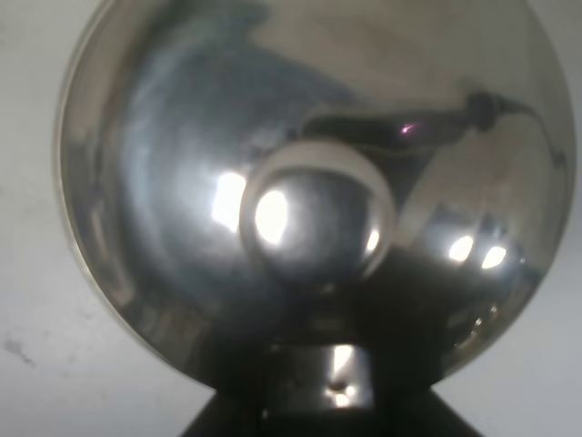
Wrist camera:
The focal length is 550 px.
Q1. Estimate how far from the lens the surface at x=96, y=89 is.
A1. It's 17.9 cm away.

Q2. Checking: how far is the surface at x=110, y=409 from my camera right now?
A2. That's 20.4 cm.

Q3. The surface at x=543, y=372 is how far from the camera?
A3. I'd say 21.3 cm.

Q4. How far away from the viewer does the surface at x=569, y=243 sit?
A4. Maybe 20.6 cm.

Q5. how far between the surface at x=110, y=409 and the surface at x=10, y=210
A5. It's about 7.9 cm.

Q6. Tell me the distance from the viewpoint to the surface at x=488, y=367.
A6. Roughly 21.4 cm from the viewpoint.

